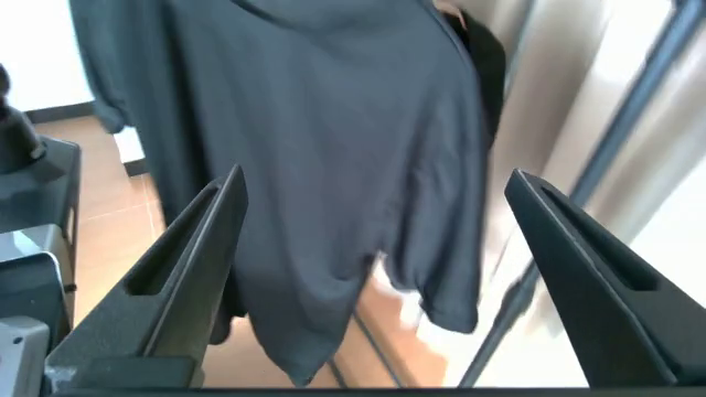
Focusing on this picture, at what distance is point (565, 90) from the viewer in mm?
569

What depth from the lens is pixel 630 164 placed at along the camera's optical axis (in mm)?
545

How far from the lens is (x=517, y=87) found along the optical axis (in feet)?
2.073

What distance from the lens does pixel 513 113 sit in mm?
661

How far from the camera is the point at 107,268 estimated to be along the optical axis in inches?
51.44

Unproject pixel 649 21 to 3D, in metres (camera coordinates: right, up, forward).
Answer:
(0.366, 0.219, 0.428)

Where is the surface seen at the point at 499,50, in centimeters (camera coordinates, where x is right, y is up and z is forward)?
(25.0, 25.2, 59.0)

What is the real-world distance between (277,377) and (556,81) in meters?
1.066

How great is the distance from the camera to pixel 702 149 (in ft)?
1.527

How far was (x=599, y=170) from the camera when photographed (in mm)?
334

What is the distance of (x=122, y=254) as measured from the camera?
4.474 feet

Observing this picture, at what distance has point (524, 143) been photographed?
2.205ft

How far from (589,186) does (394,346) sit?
3.279 feet

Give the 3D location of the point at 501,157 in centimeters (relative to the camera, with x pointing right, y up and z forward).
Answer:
(30.9, 8.8, 72.3)
